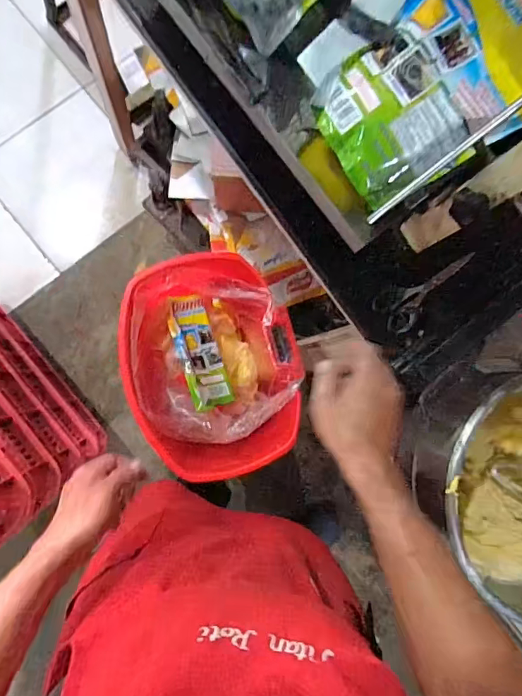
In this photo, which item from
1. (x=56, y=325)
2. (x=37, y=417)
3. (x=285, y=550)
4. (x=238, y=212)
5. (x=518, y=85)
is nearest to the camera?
(x=518, y=85)

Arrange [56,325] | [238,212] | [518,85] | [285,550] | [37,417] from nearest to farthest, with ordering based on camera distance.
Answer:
[518,85] → [285,550] → [37,417] → [238,212] → [56,325]

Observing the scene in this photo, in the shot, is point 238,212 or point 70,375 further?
point 70,375

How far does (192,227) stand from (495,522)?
3.304ft

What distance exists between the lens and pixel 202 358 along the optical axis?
2.873 ft

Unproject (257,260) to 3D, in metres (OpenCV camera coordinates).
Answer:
(-0.010, -0.214, 1.139)

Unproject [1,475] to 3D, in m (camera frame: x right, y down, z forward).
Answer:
(-0.363, 0.178, 0.654)

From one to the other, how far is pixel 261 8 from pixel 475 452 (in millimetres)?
901

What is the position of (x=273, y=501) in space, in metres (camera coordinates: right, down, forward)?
(0.035, 0.441, 1.343)

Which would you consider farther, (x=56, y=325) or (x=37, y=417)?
(x=56, y=325)

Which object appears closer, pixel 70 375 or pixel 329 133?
pixel 329 133

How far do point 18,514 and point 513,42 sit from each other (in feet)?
2.593

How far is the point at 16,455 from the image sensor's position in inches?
29.20

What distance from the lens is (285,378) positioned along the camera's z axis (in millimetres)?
833

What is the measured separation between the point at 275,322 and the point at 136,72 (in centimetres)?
95.0

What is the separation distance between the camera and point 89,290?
4.493 feet

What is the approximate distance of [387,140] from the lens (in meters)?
0.417

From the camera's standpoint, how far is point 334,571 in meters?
0.746

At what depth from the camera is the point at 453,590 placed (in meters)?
0.410

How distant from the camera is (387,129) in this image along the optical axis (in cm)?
41.3

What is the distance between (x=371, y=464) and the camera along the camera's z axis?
1.483 ft

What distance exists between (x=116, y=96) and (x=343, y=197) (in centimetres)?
90.9

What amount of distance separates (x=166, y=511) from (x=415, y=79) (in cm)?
65.8
